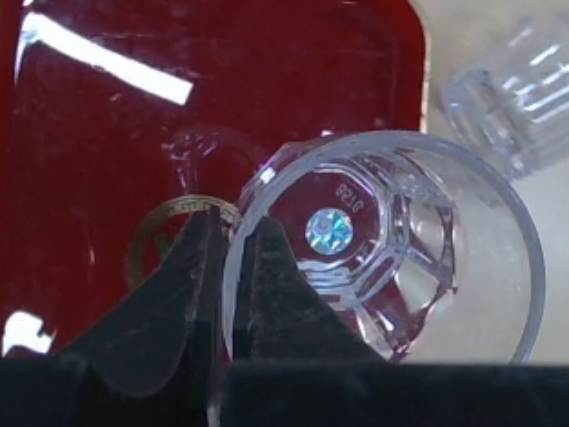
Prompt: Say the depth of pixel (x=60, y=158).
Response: About 26.6 centimeters.

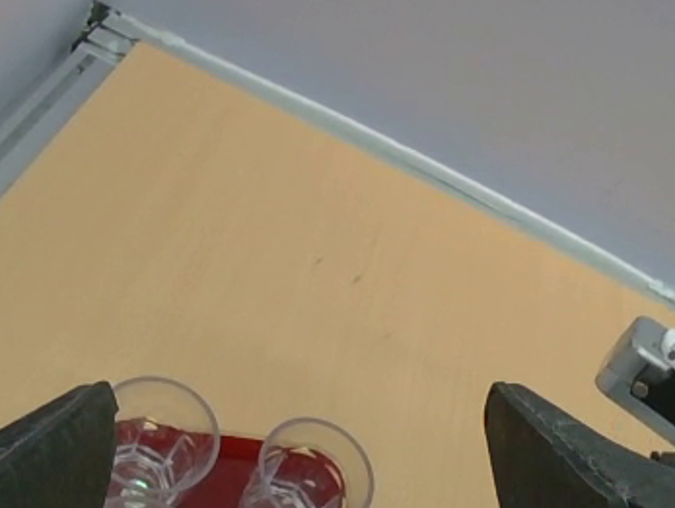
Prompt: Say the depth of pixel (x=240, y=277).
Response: About 54.9 centimeters.

